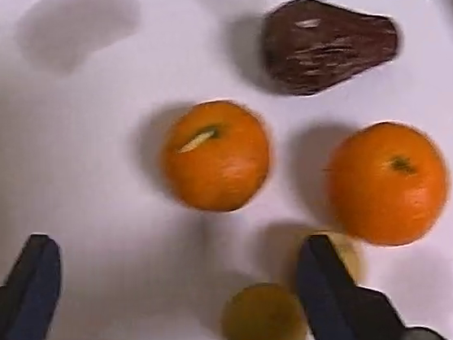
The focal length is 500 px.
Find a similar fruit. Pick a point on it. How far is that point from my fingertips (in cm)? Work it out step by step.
Where the fingertips would meet: at (178, 254), depth ≈ 12.9 cm
Similar fruit: at (215, 154), depth ≈ 14.8 cm
Ahead = object depth − fingertip depth = 14.8 − 12.9 = 1.9 cm
Right of the fingertips ≈ 1.1 cm
Down from the fingertips ≈ -2.5 cm
Distance = √(ahead² + right² + down²) = √(1.9² + 1.1² + (-2.5)²) = 3.3 cm
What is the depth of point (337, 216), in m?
0.148
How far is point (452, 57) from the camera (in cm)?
17.8
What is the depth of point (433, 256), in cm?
14.8
